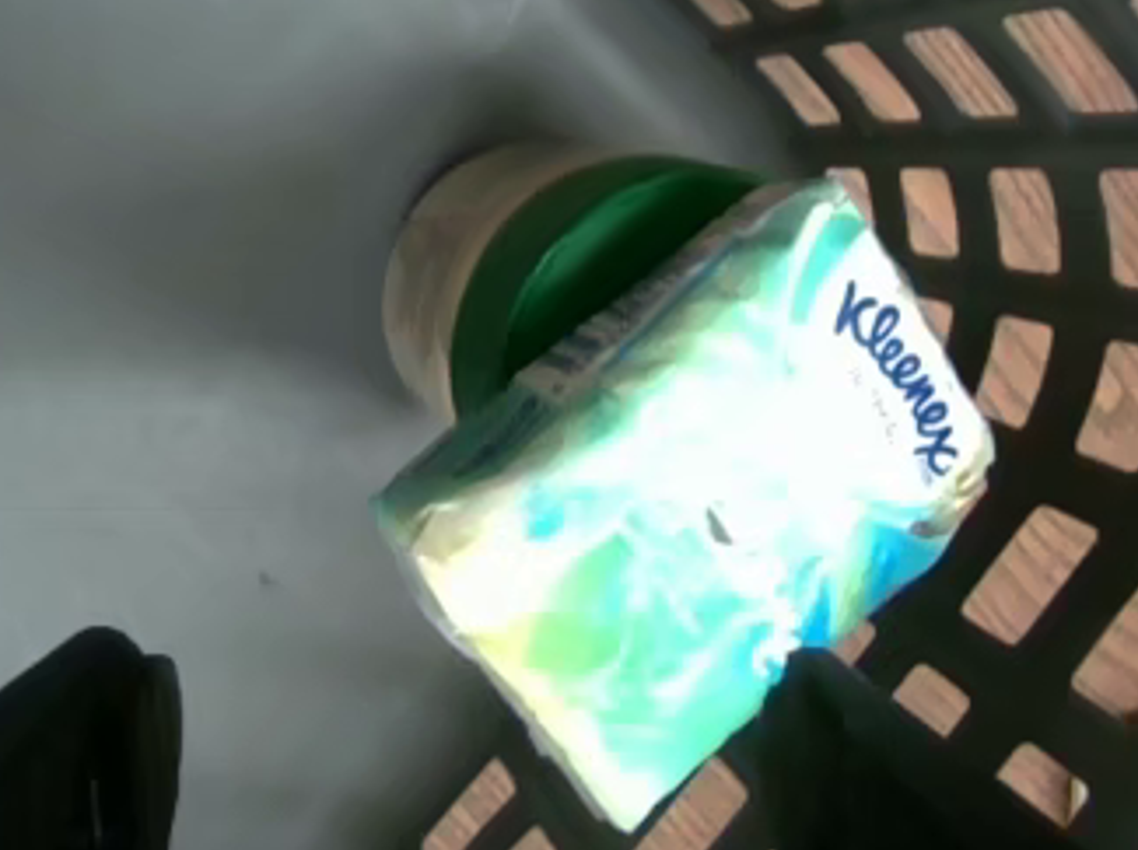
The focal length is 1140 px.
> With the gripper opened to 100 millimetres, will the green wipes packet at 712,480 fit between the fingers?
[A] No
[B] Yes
B
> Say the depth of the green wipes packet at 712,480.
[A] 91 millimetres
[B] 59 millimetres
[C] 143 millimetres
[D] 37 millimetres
C
